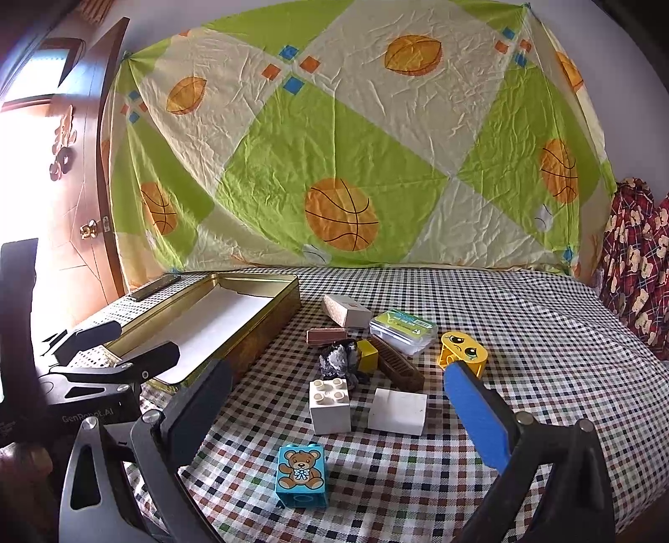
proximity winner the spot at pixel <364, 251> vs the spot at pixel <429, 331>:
The spot at pixel <429, 331>
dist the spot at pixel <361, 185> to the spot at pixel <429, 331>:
33.3cm
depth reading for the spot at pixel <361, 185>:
49.1cm
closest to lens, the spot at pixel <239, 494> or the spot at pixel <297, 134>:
The spot at pixel <239, 494>
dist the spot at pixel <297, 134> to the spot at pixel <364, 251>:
29.3cm
